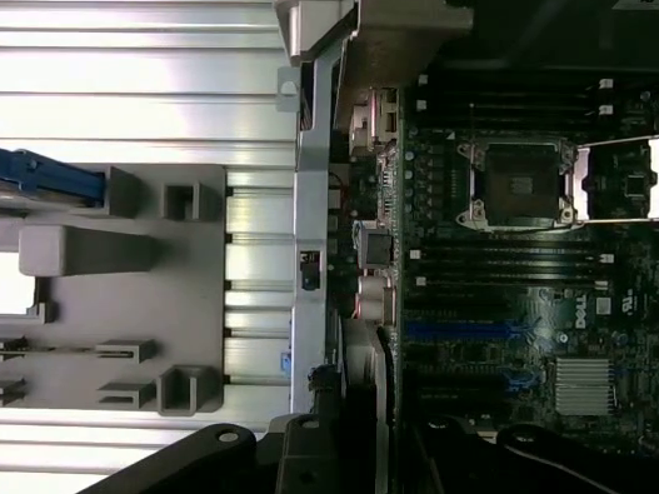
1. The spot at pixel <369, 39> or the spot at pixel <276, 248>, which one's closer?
The spot at pixel <369, 39>.
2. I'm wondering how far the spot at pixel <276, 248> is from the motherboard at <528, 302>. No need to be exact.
21 cm.
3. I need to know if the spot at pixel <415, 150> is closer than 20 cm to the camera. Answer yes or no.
No.
